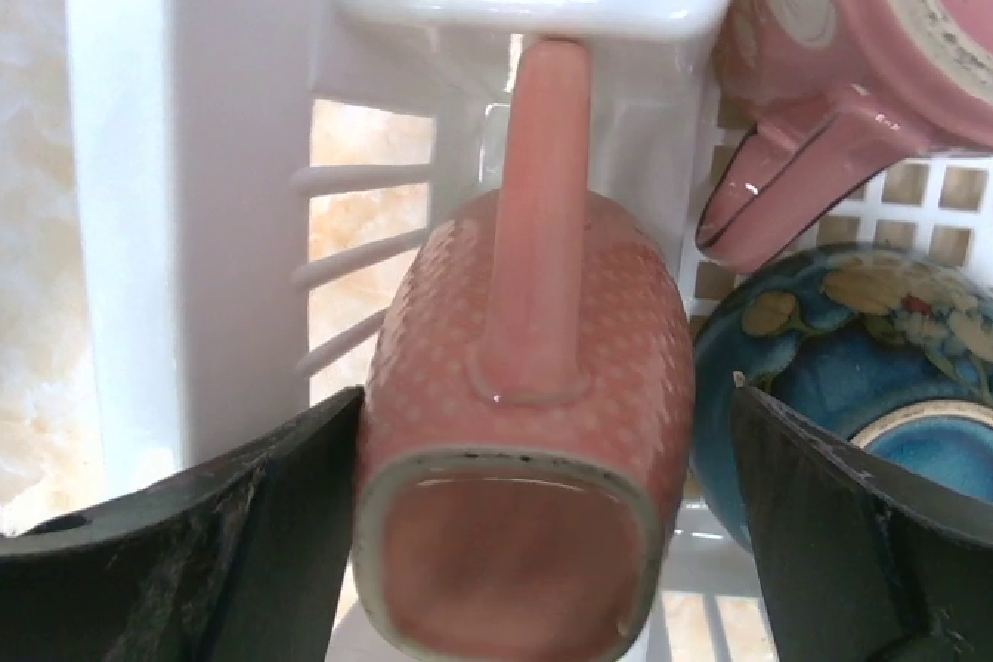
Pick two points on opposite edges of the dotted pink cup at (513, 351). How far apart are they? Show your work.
Real size ≈ 6.0 cm
Edge pixels: (379, 340), (691, 367)
Size in pixels = √((691 − 379)² + (367 − 340)²) = 313 px
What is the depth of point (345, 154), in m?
0.234
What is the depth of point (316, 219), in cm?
24.0
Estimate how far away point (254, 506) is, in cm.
9.0
